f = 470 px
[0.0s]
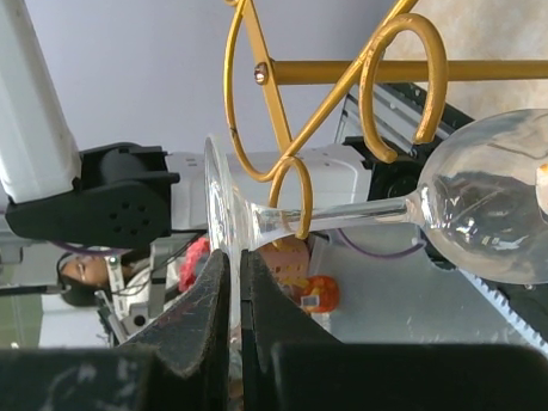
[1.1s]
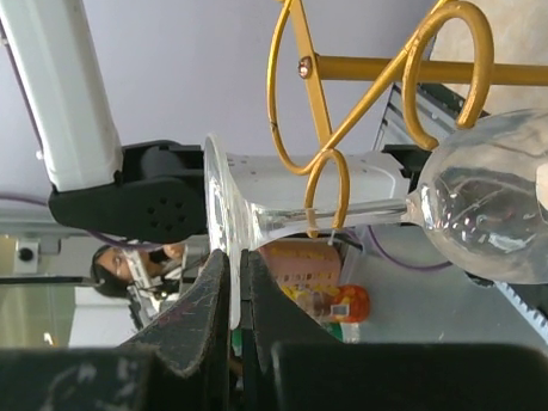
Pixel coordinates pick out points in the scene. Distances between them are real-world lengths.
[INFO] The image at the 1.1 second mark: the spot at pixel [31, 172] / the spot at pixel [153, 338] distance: 72.5 cm.
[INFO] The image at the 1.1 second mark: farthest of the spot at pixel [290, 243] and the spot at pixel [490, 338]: The spot at pixel [290, 243].
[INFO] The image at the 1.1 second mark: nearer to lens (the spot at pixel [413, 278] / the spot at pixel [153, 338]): The spot at pixel [153, 338].
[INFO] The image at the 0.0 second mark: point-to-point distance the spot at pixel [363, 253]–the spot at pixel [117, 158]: 46.1 cm.
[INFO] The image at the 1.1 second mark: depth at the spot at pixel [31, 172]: 70.6 cm.
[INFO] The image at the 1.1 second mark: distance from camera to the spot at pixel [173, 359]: 6.8 cm.
